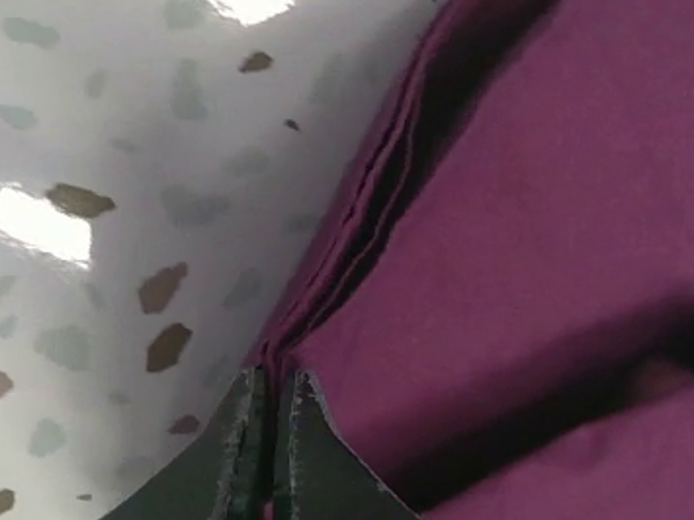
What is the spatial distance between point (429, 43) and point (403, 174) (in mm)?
45

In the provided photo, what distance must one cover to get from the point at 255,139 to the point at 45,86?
0.207 feet

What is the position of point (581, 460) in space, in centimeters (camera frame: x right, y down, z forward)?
(9.3, 8.0, 30.7)

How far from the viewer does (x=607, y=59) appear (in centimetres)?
27.3

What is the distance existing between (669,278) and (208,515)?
0.299 meters

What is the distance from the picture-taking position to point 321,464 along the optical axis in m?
0.096

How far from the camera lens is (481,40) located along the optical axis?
0.253 meters

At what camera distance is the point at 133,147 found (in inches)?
8.74

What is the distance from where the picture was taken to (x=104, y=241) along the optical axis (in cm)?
23.0

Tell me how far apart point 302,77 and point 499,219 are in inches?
3.78

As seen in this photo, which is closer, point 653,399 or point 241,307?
point 241,307

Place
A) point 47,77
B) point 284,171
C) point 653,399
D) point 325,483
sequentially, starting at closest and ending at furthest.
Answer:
point 325,483, point 47,77, point 284,171, point 653,399

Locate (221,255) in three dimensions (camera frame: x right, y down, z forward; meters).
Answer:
(-0.041, -0.002, 0.248)

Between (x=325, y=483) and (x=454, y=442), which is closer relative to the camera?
(x=325, y=483)

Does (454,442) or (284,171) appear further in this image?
(454,442)

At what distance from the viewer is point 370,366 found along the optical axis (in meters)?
0.289

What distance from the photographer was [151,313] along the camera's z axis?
247 mm

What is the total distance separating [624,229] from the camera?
12.27 inches

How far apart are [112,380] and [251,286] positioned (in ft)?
0.183

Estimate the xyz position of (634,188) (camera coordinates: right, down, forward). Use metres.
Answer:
(0.113, -0.028, 0.304)

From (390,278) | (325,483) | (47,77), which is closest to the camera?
(325,483)

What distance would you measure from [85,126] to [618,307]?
0.757 ft

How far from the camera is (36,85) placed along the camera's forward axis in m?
0.203
